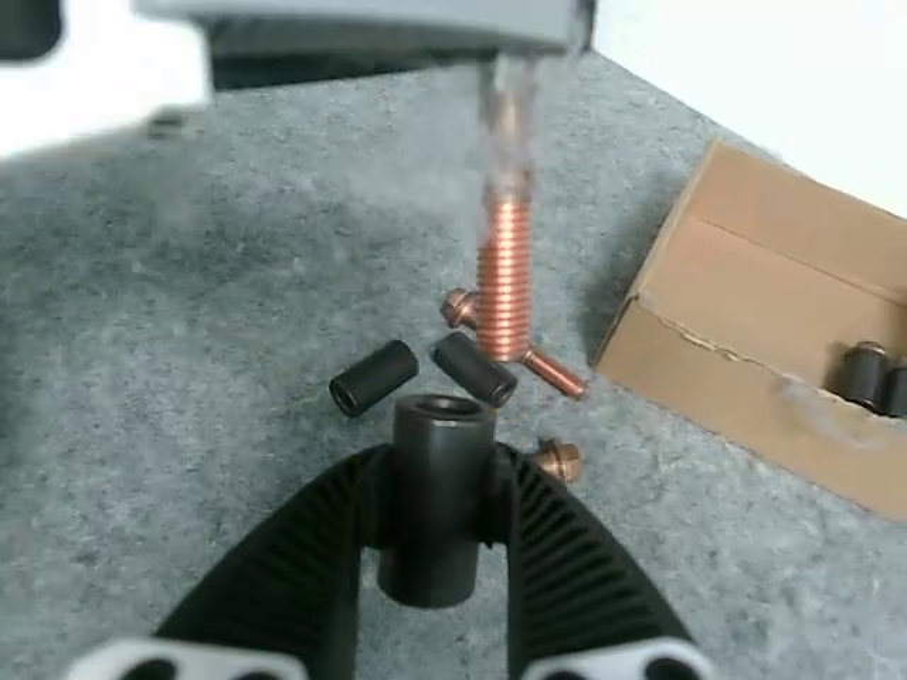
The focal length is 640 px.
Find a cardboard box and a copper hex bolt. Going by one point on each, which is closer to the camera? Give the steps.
Cardboard box: pixel (770, 272), depth ~ 35.9 cm
Copper hex bolt: pixel (556, 456), depth ~ 24.4 cm
Depths: 24.4 < 35.9
Closer to the camera: copper hex bolt
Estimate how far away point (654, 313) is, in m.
0.25
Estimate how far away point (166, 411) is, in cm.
24.4
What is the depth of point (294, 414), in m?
0.25
